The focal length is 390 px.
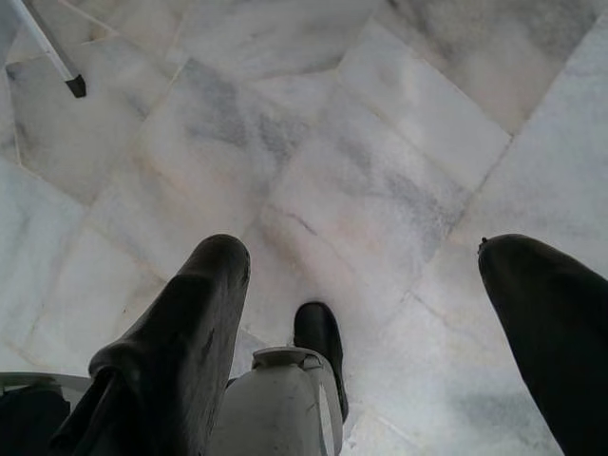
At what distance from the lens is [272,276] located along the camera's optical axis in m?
0.64

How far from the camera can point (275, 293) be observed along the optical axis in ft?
2.08

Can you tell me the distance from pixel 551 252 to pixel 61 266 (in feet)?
2.56

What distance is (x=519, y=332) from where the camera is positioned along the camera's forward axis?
0.09m

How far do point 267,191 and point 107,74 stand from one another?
379mm

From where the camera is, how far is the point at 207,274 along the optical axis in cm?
7.9

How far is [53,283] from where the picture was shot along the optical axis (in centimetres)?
68.4

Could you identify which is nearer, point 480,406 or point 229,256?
point 229,256

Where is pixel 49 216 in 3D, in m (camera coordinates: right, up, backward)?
(-0.469, 0.015, -0.695)

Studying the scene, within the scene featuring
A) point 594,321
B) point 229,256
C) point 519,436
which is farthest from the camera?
point 519,436

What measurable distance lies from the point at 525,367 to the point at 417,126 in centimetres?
60.2

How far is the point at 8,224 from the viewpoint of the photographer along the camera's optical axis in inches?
27.74

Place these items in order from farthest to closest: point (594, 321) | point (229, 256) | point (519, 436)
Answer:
point (519, 436) > point (229, 256) > point (594, 321)

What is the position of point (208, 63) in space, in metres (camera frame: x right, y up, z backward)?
(-0.174, 0.290, -0.682)

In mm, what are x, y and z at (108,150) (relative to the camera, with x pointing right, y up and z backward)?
(-358, 134, -690)

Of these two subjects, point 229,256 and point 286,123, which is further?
point 286,123

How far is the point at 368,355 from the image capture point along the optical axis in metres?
0.62

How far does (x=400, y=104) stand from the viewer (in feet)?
2.10

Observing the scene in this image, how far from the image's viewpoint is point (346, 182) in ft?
2.10

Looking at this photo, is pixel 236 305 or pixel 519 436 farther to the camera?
pixel 519 436

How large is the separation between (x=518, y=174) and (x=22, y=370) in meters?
0.92

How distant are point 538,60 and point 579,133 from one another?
0.452ft

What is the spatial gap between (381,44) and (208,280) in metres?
0.68
